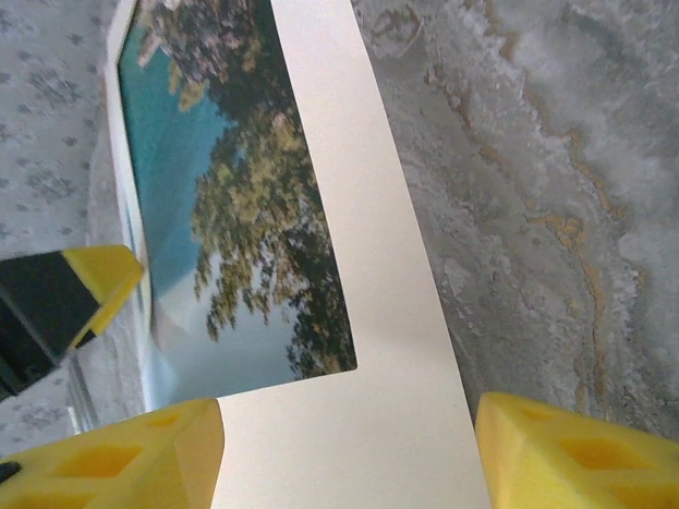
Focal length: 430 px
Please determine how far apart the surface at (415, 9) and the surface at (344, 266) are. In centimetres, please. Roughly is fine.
9 cm
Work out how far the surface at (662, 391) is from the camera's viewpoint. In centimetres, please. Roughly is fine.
9 cm
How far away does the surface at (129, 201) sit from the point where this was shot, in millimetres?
366 mm
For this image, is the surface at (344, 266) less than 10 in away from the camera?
yes
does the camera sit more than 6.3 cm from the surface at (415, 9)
yes
